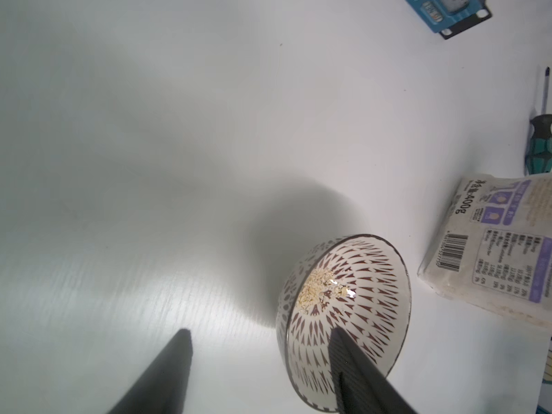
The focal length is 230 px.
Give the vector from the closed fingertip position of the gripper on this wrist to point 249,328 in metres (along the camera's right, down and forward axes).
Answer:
(-0.015, 0.042, 0.092)

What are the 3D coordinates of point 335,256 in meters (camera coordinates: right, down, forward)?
(0.049, 0.039, 0.200)

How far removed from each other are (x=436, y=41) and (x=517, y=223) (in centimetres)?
20.5

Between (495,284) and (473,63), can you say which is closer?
(495,284)

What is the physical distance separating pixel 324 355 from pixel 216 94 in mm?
206

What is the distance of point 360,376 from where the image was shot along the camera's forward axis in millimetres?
70

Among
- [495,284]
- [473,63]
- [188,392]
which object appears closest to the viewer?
[188,392]

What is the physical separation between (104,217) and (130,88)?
0.075 m

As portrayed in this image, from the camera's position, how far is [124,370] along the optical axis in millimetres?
144

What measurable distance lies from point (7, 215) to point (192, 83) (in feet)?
0.410

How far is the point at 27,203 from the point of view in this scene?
115 mm

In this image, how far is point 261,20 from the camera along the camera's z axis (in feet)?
0.570

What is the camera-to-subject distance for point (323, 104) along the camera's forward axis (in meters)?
0.207

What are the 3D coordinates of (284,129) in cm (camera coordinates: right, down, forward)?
(0.6, -5.9, 18.9)

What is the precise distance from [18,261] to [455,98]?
0.440m

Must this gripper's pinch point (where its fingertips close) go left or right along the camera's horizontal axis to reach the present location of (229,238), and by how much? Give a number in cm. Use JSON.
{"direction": "left", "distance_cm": 2.9}

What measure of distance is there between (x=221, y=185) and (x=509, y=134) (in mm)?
471

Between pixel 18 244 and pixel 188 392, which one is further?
pixel 188 392

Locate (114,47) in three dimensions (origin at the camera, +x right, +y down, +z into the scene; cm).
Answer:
(-9.6, -8.8, 12.9)

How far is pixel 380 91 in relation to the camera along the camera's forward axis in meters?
0.242

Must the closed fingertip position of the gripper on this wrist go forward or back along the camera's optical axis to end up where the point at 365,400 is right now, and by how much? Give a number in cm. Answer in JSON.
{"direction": "back", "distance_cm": 2.8}

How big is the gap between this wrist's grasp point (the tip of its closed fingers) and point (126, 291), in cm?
10.1

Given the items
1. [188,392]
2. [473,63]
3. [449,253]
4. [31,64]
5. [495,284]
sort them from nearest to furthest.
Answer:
[31,64] < [188,392] < [495,284] < [449,253] < [473,63]

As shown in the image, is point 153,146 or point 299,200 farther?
point 299,200

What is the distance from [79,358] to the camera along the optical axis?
132mm

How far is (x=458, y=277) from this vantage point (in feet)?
0.877

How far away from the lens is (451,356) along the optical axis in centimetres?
34.8
